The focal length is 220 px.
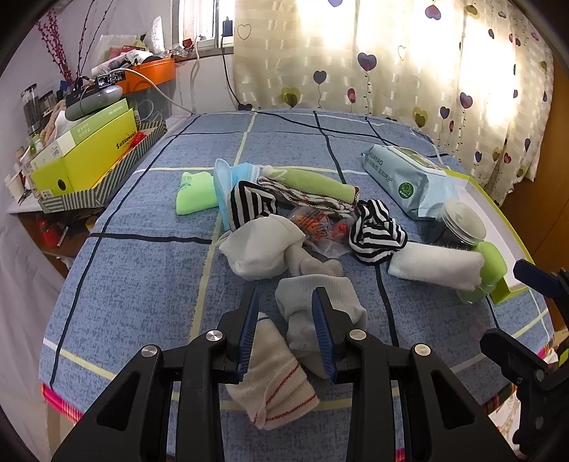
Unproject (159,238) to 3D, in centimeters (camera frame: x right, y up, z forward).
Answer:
(-14.0, 0.0, 22.2)

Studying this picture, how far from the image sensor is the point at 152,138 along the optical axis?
1.351 feet

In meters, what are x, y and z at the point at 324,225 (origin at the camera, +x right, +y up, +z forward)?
(0.041, 0.012, 0.215)

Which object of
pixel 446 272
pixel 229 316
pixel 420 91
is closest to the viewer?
pixel 229 316

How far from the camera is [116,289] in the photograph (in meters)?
0.17

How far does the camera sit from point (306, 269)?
150mm

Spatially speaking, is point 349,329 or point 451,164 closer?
point 349,329

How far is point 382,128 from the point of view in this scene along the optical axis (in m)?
0.54

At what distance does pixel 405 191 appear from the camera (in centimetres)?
26.7

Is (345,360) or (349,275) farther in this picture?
(349,275)

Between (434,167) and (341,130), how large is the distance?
0.32 m

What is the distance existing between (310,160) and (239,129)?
8.26 inches

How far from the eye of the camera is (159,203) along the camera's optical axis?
258 mm

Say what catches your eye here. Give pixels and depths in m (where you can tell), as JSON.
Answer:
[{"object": "grey ribbed sock", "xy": [306, 302]}, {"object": "soft pale-blue wipes pack", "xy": [409, 177], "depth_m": 0.261}, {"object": "bed", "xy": [142, 284], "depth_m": 0.182}]

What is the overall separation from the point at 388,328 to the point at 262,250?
0.13 m

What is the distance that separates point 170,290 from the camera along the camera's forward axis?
18.1 centimetres

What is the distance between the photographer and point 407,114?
0.59 meters

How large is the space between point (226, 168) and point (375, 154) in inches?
9.27
